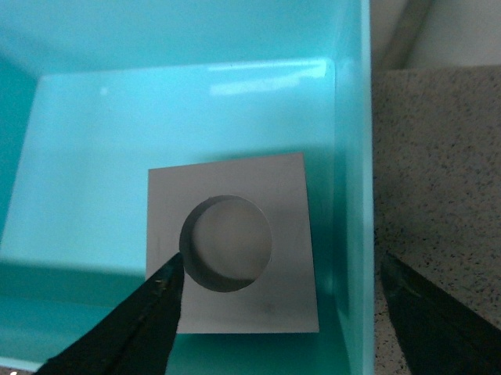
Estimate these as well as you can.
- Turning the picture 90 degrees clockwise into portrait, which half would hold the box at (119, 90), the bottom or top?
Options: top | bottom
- top
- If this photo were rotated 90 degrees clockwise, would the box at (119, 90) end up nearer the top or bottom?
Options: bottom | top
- top
